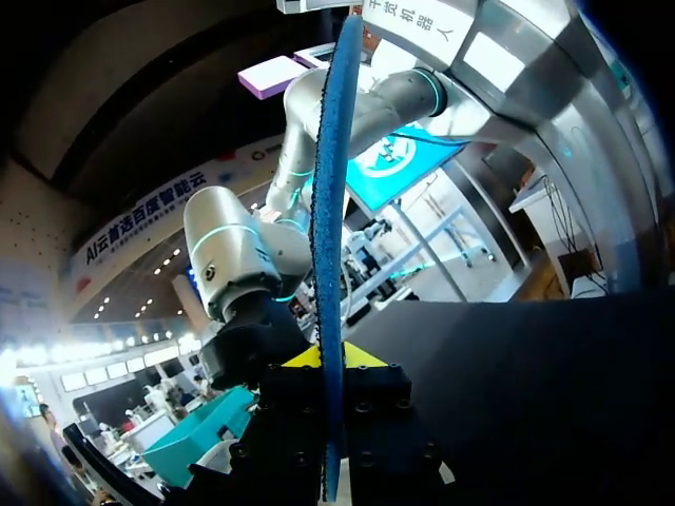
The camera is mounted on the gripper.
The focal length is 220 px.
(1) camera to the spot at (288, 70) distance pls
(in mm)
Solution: The spot at (288, 70) sits about 1707 mm away.
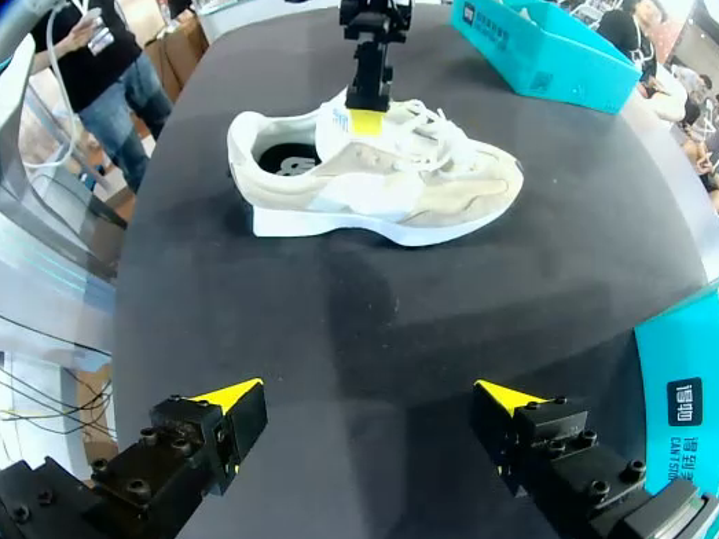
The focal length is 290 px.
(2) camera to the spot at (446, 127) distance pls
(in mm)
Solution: The spot at (446, 127) sits about 225 mm away.
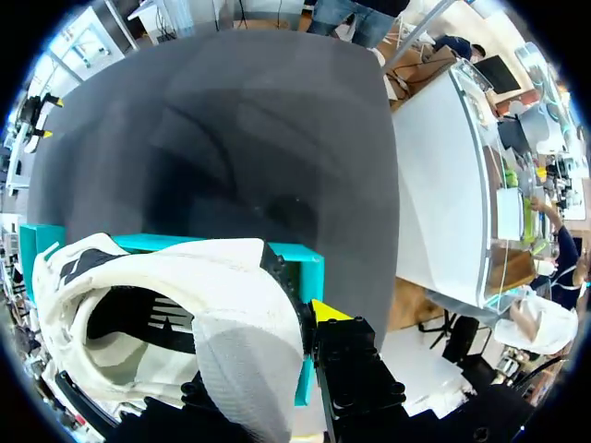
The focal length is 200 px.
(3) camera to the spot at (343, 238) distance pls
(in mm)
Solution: The spot at (343, 238) sits about 403 mm away.
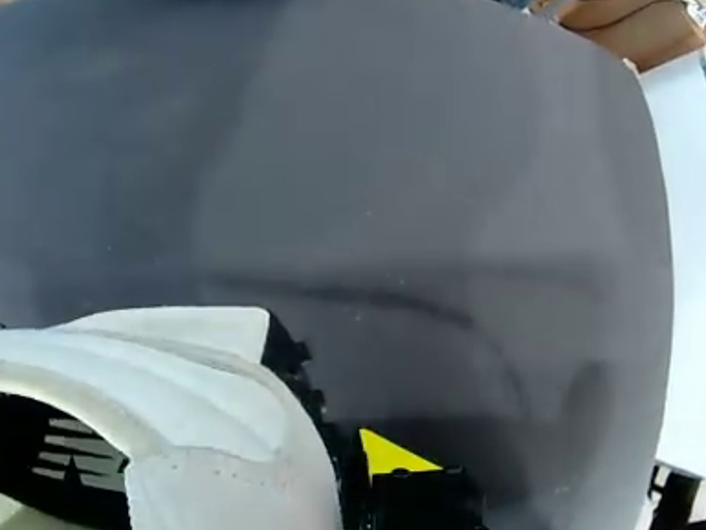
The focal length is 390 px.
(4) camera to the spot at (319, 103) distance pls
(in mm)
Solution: The spot at (319, 103) sits about 285 mm away.
